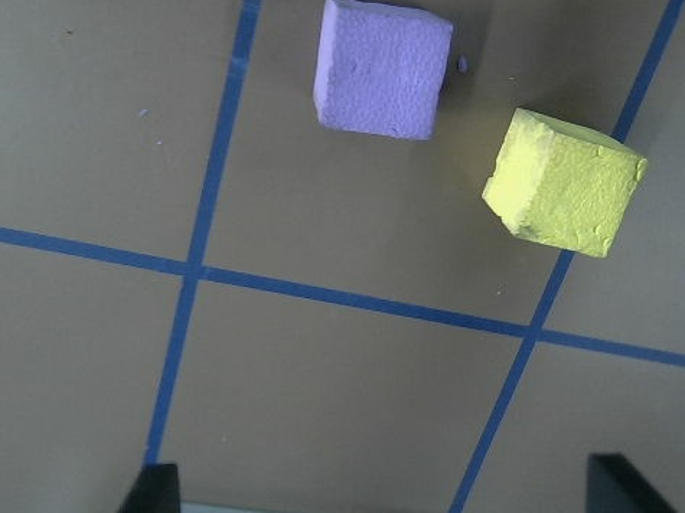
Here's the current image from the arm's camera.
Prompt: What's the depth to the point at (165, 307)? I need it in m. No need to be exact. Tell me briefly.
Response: I'd estimate 0.44 metres.

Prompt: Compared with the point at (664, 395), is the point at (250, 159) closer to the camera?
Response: Yes.

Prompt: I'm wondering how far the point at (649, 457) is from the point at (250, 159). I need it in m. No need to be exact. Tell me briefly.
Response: Looks like 0.40 metres.

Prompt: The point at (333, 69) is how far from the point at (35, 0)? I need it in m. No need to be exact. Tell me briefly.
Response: Around 0.17 metres.

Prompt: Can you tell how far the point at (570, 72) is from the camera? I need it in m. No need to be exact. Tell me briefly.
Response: Approximately 0.40 metres.

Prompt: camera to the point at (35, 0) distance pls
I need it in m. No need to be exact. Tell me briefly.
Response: About 0.35 metres.

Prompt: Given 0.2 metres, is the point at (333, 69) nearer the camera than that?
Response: No.

